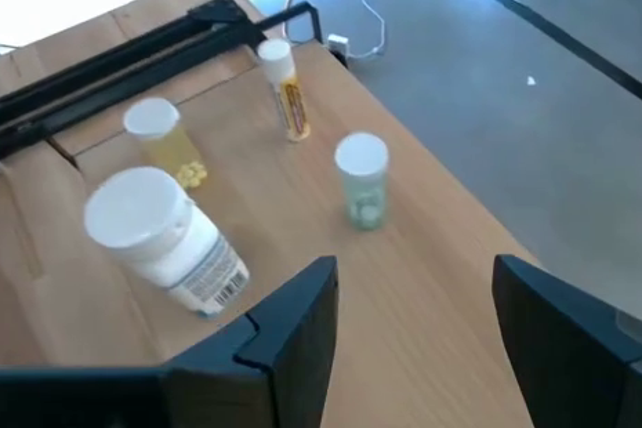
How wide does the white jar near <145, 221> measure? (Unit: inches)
Around 1.5 in across.
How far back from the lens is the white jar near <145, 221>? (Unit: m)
Roughly 0.181 m from the viewpoint.
